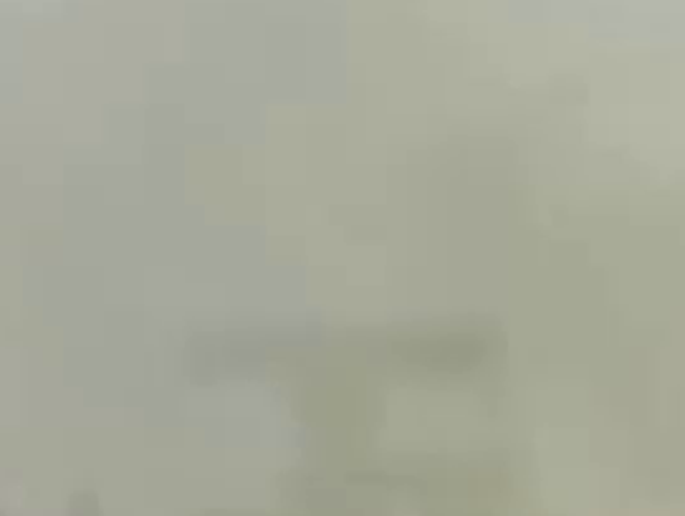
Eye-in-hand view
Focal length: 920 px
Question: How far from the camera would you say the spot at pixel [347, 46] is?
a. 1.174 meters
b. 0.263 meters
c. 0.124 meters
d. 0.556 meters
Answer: b

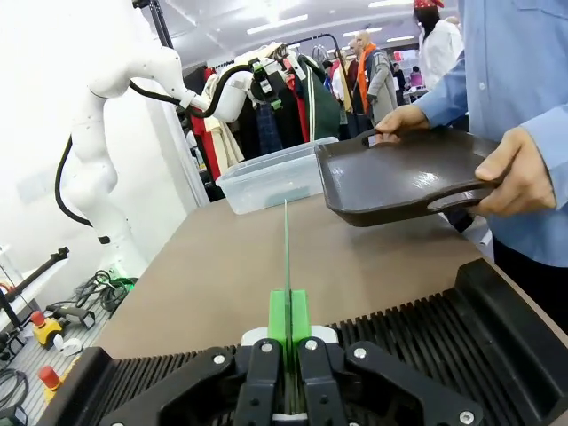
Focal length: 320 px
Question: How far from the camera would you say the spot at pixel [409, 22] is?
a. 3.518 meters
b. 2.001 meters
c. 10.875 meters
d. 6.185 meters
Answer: d

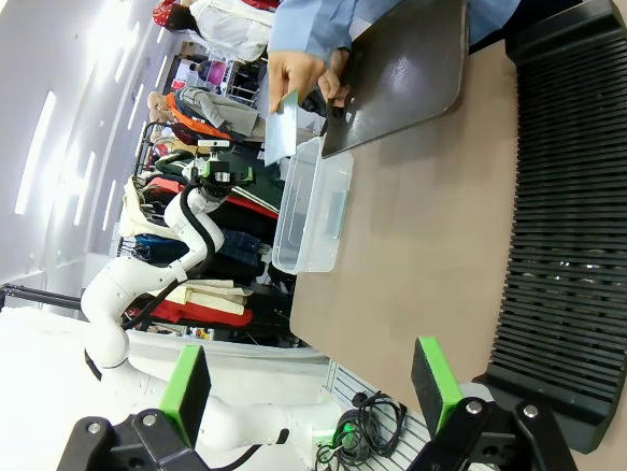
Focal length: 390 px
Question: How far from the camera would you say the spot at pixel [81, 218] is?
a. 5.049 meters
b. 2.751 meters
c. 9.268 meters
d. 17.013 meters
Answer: a

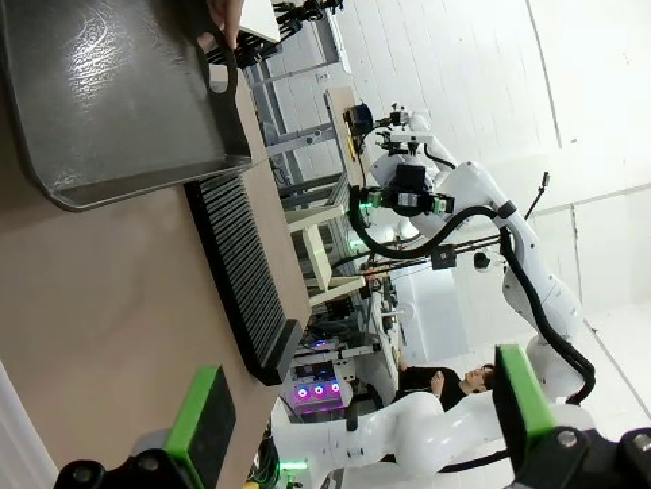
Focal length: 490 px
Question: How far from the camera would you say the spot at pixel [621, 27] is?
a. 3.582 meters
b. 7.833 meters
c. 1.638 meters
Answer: a

